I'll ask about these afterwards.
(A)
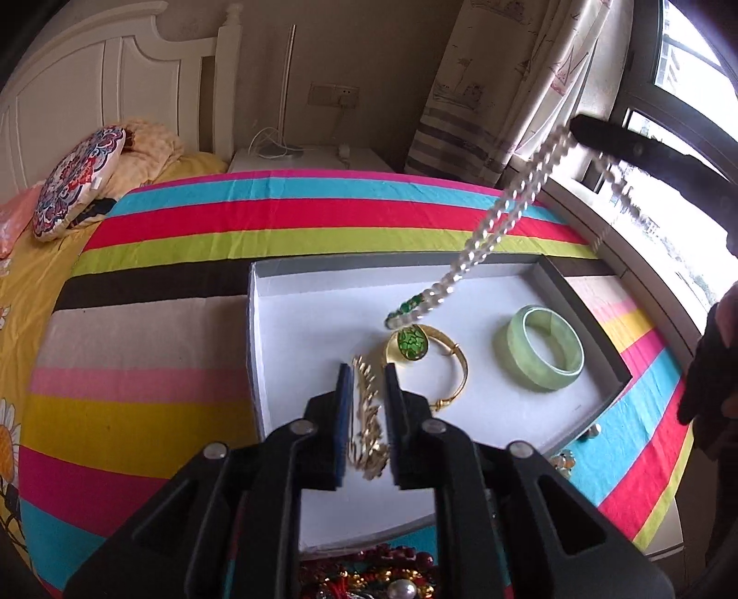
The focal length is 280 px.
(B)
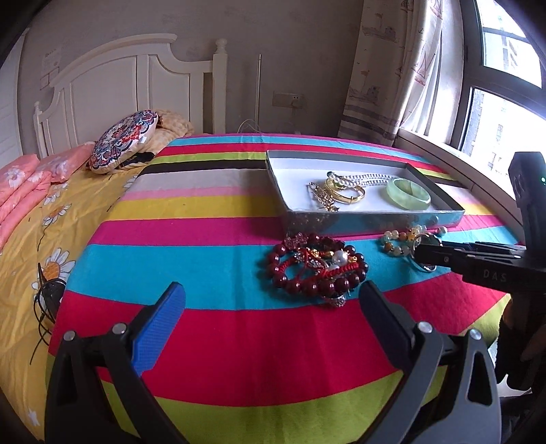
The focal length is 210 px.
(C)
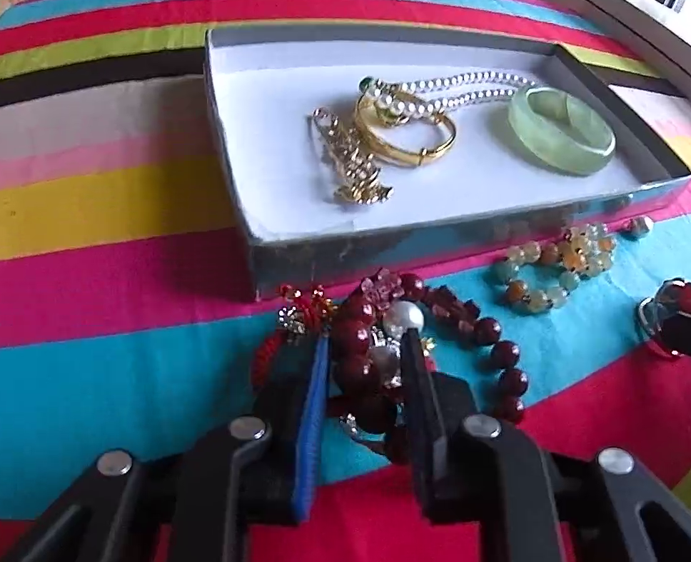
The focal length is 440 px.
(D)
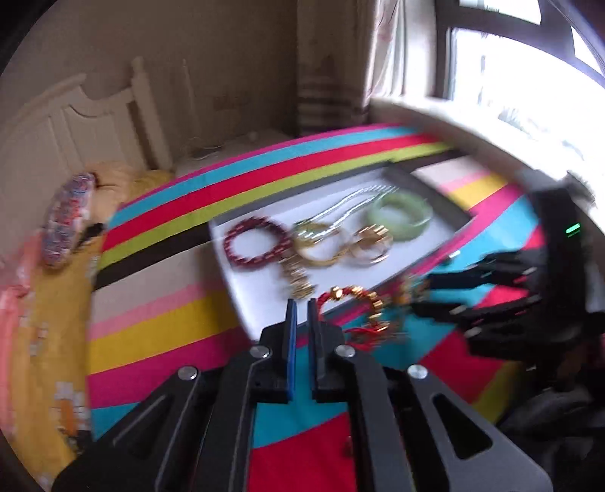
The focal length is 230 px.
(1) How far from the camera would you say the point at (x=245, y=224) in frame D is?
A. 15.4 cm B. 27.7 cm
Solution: B
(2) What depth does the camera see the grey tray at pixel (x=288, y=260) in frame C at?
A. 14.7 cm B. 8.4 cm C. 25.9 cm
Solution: A
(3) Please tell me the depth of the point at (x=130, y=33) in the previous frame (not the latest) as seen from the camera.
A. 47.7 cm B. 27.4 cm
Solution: B
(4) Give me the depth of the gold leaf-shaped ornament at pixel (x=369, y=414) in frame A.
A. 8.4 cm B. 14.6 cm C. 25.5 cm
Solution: B
